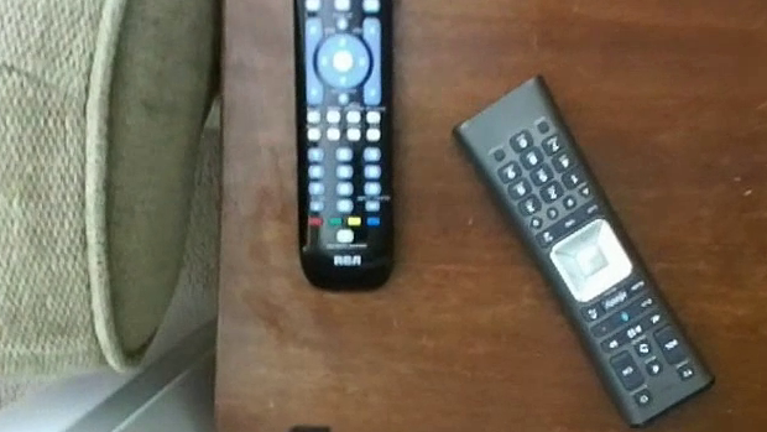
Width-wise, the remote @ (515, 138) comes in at 4.5 cm.
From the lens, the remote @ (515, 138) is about 45.3 cm away.
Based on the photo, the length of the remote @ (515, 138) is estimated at 18.1 cm.
